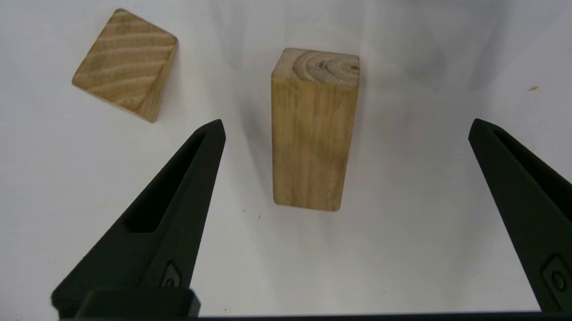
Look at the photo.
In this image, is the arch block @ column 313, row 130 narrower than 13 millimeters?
nope
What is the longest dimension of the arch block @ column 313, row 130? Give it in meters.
around 0.064 meters
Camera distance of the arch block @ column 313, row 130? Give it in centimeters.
Roughly 11.5 centimeters from the viewpoint.
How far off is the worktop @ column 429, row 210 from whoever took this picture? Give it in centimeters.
It's roughly 17.8 centimeters from the lens.
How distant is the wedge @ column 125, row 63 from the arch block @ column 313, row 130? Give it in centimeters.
My estimate is 7.8 centimeters.
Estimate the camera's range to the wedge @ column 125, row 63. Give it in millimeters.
Somewhere near 124 millimeters.
